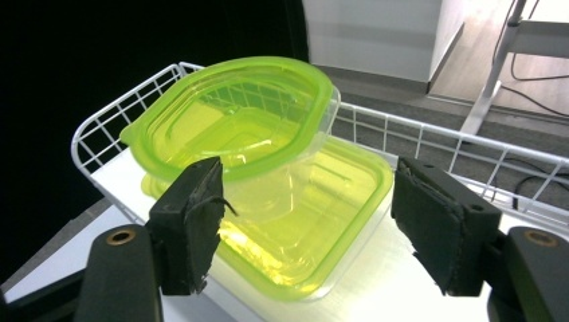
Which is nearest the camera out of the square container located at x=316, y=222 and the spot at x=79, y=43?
The square container located at x=316, y=222
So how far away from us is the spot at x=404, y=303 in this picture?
6.7 inches
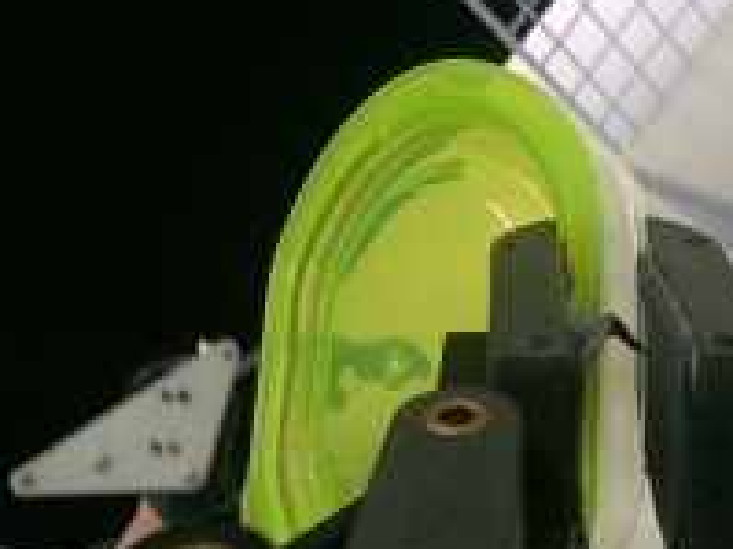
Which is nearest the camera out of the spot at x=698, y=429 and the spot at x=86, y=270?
The spot at x=698, y=429
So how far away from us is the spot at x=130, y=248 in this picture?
49.3 inches
